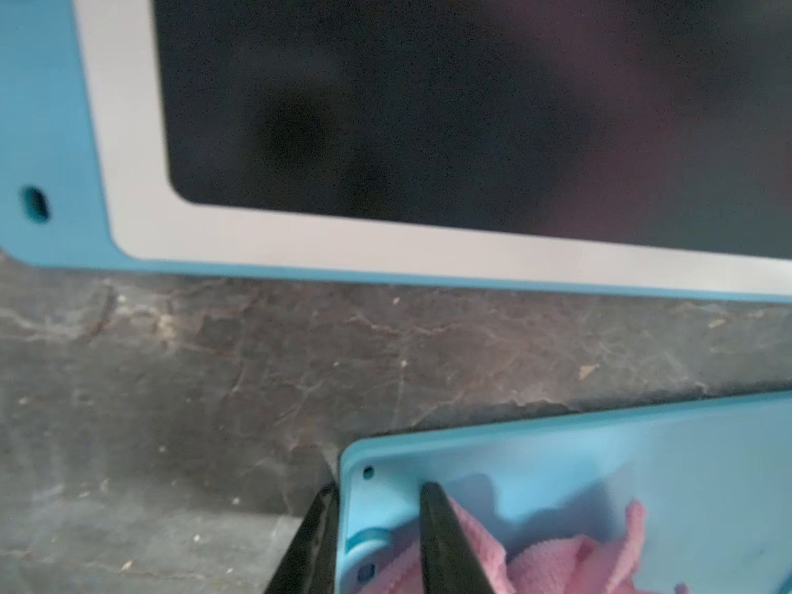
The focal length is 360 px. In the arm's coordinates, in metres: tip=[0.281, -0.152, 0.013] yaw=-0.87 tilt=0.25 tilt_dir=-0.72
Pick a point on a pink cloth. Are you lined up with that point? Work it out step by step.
Pink cloth: pixel (548, 588)
Going straight down, the gripper lands at: (374, 510)
Gap right in the image ≈ 0.053 m
Gap up in the image ≈ -0.034 m
Image right, in the arm's axes = (cos(yaw), sin(yaw)) = (cos(-0.87), sin(-0.87)) = (0.645, -0.764)
Image up, in the arm's axes = (-sin(yaw), cos(yaw)) = (0.764, 0.645)
Move = gap right × image right + gap up × image up = 0.053 × (0.645, -0.764) + (-0.034) × (0.764, 0.645) = (0.008, -0.062) m
Target = tip + move = (0.281, -0.152) + (0.008, -0.062) = (0.289, -0.214) m
Length of the move = √(0.008² + (-0.062)²) = 0.063 m
Lined up (within 0.02 m)? 0.063 ≥ 0.02, so no
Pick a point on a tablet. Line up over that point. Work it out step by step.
Tablet: pixel (594, 146)
Going straight down, the gripper lands at: (374, 510)
Gap right in the image ≈ 0.044 m
Gap up in the image ≈ 0.085 m
Image right, in the arm's axes = (cos(yaw), sin(yaw)) = (cos(-0.87), sin(-0.87)) = (0.645, -0.764)
Image up, in the arm's axes = (-sin(yaw), cos(yaw)) = (0.764, 0.645)
Move = gap right × image right + gap up × image up = 0.044 × (0.645, -0.764) + 0.085 × (0.764, 0.645) = (0.093, 0.021) m
Target = tip + move = (0.281, -0.152) + (0.093, 0.021) = (0.374, -0.131) m
Length of the move = √(0.093² + 0.021²) = 0.095 m
Lined up to begin with (within 0.02 m)? 0.095 ≥ 0.02, so no
